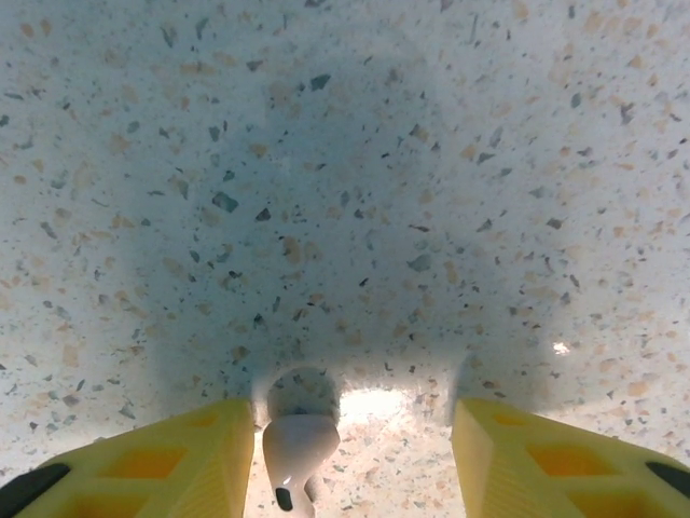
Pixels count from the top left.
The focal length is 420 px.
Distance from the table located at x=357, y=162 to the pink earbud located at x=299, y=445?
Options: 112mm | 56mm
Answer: 56mm
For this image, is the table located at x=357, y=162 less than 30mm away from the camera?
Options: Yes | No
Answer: No
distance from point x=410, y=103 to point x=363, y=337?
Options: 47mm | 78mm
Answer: 47mm
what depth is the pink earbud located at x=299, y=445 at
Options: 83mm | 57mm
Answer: 83mm
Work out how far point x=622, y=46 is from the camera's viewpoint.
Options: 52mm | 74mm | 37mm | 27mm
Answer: 74mm
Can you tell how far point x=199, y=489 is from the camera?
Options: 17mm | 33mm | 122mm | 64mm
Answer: 64mm
